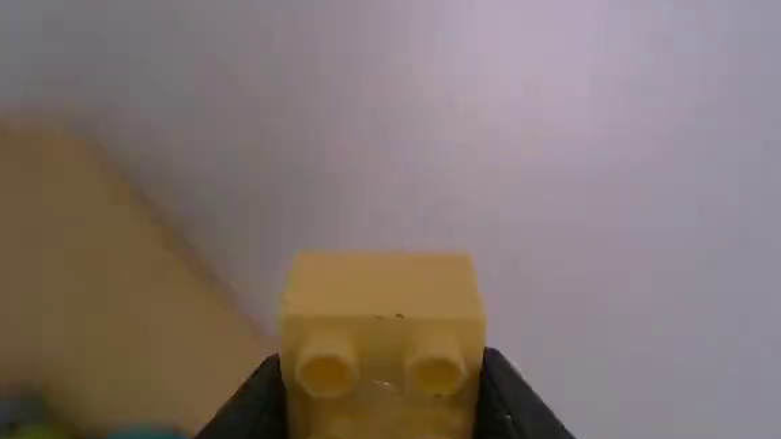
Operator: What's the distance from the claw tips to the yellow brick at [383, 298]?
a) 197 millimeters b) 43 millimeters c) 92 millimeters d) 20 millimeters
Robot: d) 20 millimeters
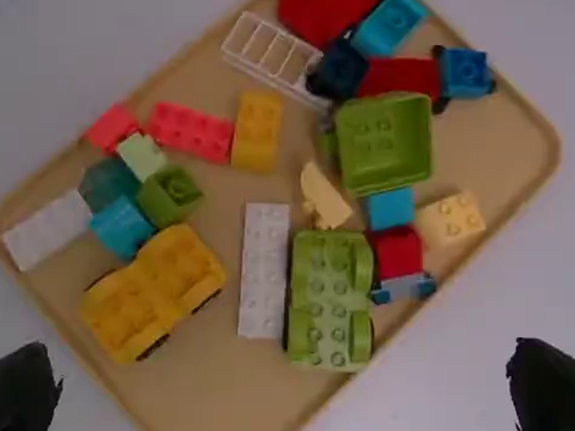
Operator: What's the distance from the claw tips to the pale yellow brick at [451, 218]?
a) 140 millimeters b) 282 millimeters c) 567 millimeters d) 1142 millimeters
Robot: b) 282 millimeters
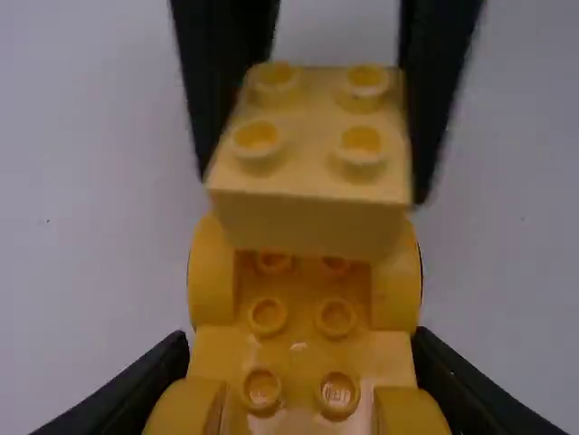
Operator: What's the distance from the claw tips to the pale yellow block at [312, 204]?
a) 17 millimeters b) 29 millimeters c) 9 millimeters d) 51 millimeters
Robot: d) 51 millimeters
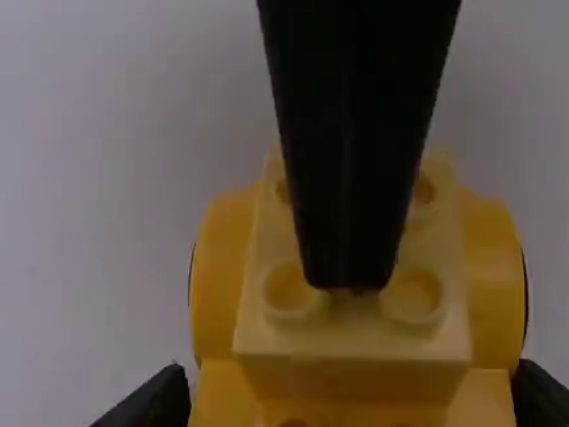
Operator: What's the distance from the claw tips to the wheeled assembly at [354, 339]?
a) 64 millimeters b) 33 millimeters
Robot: b) 33 millimeters
